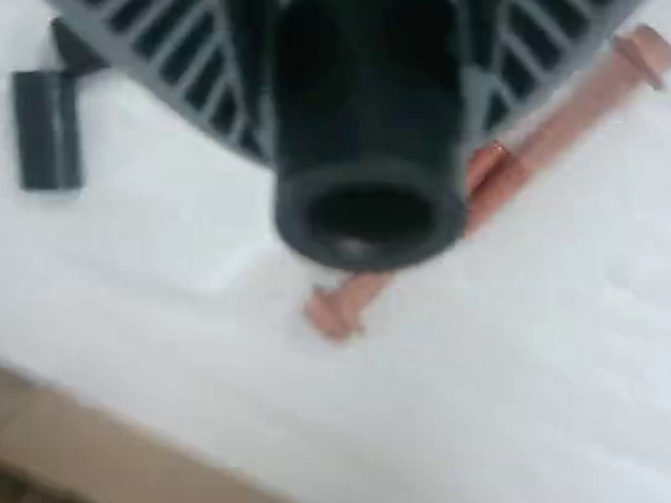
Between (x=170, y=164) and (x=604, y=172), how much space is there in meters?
0.26

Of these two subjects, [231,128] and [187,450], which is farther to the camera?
[187,450]

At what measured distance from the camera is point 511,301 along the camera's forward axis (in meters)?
0.32

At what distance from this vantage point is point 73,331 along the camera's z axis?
0.35 meters

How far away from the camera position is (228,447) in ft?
1.06

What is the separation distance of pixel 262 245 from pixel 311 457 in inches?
4.98

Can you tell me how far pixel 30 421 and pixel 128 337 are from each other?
74 mm

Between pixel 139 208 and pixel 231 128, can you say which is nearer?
pixel 231 128

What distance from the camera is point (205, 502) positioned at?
0.32 metres

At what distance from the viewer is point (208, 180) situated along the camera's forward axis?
359mm

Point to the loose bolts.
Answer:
(540, 138)

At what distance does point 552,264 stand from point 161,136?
0.26m

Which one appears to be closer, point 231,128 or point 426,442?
point 231,128

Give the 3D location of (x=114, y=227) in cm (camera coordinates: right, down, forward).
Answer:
(-14.4, -1.6, 36.0)

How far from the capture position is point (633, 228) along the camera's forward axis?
0.32 meters

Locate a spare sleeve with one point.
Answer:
(47, 133)

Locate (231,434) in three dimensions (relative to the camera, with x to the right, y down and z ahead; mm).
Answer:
(-60, 106, 325)

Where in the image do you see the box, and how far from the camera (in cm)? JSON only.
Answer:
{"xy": [104, 485], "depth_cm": 32.0}

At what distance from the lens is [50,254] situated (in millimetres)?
362

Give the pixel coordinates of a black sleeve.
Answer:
(368, 206)

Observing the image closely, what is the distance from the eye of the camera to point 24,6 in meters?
0.39
